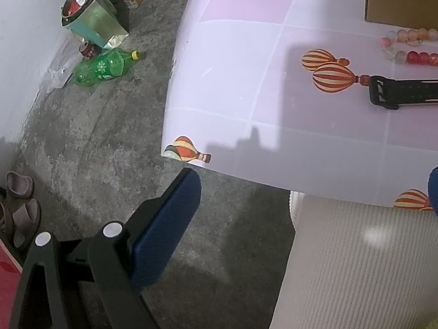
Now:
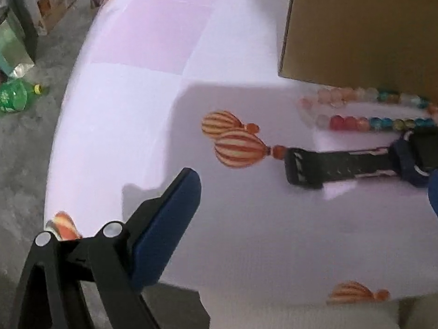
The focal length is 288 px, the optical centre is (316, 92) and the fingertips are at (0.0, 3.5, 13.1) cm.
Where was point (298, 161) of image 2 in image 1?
[380, 86]
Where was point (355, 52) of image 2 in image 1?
out of view
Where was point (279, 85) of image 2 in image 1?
[364, 28]
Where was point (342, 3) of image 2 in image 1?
out of view
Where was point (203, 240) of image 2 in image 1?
[301, 149]
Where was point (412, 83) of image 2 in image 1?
out of view
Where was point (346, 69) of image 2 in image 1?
[420, 15]
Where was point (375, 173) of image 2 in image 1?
out of view
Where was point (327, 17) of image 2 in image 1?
out of view
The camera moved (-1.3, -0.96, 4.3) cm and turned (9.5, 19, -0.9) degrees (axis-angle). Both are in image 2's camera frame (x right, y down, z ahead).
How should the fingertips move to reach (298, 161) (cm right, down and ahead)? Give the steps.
Same point in image 1: (380, 86)
Lens distortion: small
Corrected for the turn = (380, 86) rotated by (-9.5, -19, 0.9) degrees = (283, 134)
Shift in y = 134 - 161 = -27 px
Pixels from centre = 134 - 92 = 42 px
Depth = (focal length * move down - pixels from centre * move ahead) / shift = (288 * (-0.96) - 42 * 4.3) / (-27) = (-276.48 - 180.6) / (-27) = -457.08 / (-27) = 16.9 cm
Right of the camera = (x - centre x) * depth / focal length = (298 - 316) * 16.9 / 288 = -1.1 cm
Down from the camera = (y - centre y) * depth / focal length = (161 - 92) * 16.9 / 288 = 4.0 cm
From the fingertips = (right, down, depth) - fingertips = (-1.1, 4.0, 16.9) - (0.0, 3.5, 13.1) = (-1.1, 0.5, 3.8) cm
Between the fingers? no
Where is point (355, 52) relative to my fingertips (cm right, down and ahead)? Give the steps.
Same point in image 1: out of view, so can't triangulate
Depth by eye ~ 19.0 cm
Right of the camera = (x - centre x) * depth / focal length = (355 - 316) * 19.0 / 288 = 2.6 cm
Down from the camera = (y - centre y) * depth / focal length = (52 - 92) * 19.0 / 288 = -2.6 cm
From the fingertips = (right, down, depth) - fingertips = (2.6, -2.6, 19.0) - (0.0, 3.5, 13.1) = (2.6, -6.1, 5.9) cm
Between the fingers? no
